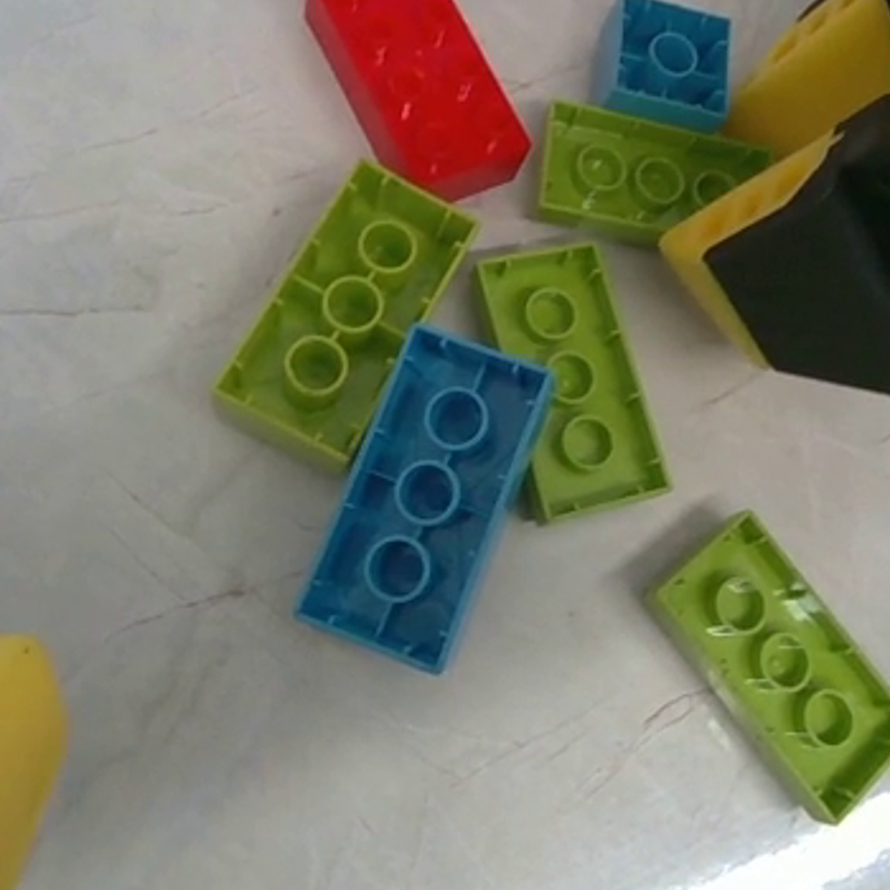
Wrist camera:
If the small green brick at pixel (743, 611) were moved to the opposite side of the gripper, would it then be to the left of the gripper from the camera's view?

Yes

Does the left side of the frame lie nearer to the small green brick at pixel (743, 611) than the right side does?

No

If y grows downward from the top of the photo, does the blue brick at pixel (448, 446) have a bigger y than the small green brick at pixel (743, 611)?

No

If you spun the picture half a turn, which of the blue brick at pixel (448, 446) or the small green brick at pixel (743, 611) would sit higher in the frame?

The small green brick

